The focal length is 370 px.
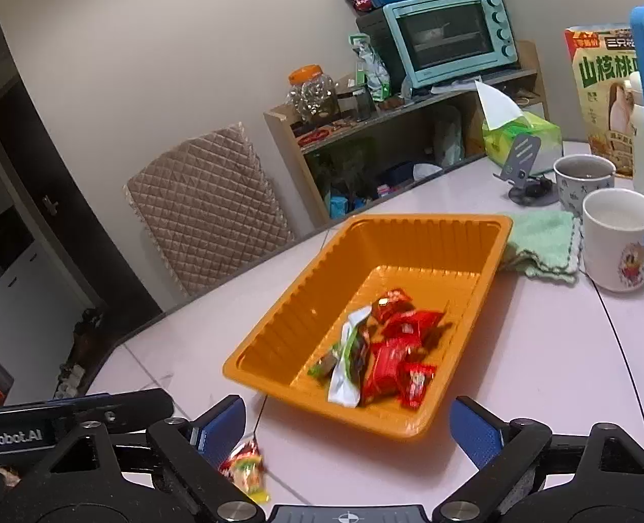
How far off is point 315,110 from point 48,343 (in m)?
2.385

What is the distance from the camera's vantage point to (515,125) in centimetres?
53.3

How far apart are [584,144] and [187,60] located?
4.028 ft

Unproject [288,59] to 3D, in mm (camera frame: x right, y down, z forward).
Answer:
(-127, -729, 1234)

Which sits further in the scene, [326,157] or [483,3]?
[326,157]

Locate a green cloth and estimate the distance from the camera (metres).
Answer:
[544, 248], 0.371 metres

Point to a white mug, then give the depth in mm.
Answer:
(616, 238), 272 mm

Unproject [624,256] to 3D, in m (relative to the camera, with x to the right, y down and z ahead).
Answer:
(0.280, -0.014, 0.274)

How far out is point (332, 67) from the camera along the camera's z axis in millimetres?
1274

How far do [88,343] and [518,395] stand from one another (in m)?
2.883

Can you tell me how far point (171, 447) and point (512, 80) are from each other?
143.5cm

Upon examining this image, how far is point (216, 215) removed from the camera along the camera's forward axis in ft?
3.891

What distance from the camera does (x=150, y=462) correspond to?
7.9 centimetres

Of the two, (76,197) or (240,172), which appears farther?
(76,197)

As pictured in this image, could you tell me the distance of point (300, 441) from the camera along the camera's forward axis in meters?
0.329

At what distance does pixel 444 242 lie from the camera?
0.431 meters

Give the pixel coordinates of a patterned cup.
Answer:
(581, 175)

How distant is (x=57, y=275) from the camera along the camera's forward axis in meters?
2.584

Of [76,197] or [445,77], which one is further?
[76,197]

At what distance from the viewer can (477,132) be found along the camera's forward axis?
3.730ft
